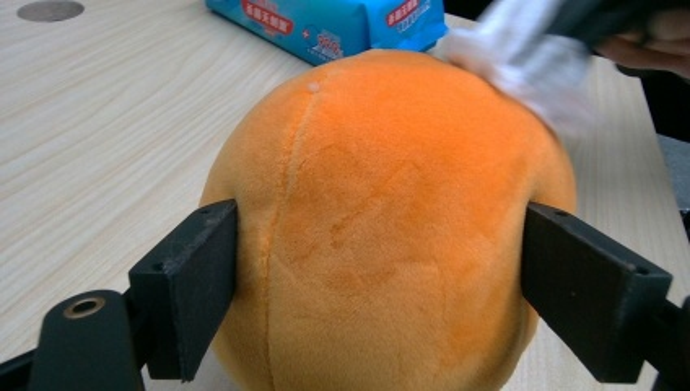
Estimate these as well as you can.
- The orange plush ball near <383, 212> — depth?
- About 7.4 cm from the camera.
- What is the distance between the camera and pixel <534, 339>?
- The camera is 15.8 cm from pixel <534, 339>.
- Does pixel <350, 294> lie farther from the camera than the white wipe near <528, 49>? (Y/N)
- N
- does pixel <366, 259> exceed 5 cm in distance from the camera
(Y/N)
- Y
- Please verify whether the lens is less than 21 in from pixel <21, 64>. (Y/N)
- Y
